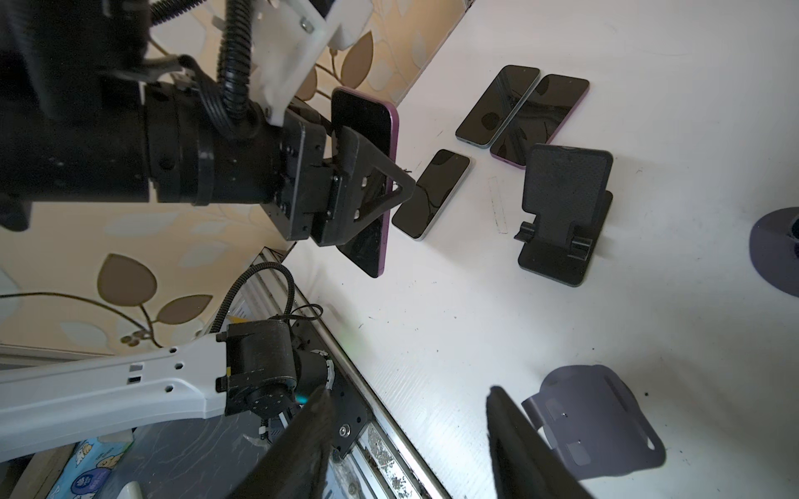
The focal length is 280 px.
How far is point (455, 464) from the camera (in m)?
0.293
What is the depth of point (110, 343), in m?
0.503
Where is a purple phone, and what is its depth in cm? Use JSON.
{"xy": [370, 115], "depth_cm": 18.2}
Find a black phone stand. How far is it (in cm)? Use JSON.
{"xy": [567, 198], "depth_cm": 26.3}
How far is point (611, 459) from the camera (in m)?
0.185
